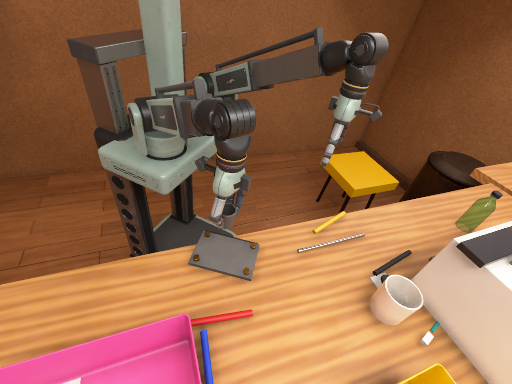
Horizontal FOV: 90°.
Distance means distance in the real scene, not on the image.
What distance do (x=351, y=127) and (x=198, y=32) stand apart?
6.760 feet

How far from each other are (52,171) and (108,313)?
2205mm

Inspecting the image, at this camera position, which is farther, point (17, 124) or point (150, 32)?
point (17, 124)

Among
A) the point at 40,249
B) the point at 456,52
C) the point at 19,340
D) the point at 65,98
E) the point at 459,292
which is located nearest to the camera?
the point at 19,340

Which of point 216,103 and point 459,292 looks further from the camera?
point 459,292

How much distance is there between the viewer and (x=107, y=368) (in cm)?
50.8

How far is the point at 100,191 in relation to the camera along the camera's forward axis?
2134mm

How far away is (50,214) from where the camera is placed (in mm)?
1892

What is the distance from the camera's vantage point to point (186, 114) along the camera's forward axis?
0.527 metres

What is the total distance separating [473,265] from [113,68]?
1.107 m

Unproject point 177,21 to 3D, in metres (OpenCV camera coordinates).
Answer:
(-0.247, -0.536, 0.798)

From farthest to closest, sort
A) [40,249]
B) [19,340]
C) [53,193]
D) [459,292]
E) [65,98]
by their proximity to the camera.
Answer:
[53,193] → [65,98] → [40,249] → [459,292] → [19,340]

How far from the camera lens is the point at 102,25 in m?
1.688

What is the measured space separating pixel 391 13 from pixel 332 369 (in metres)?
2.910

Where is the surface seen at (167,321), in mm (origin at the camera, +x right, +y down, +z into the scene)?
(-167, 244, 478)

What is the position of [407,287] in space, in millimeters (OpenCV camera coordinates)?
(392, 247, 657)

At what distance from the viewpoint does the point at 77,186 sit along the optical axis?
7.023ft

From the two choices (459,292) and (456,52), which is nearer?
(459,292)

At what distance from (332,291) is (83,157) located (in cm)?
236.3

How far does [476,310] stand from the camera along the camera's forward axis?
0.586 m

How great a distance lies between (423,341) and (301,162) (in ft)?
7.771

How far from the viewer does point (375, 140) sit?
122.20 inches

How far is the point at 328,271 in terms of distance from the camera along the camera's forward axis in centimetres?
75.3
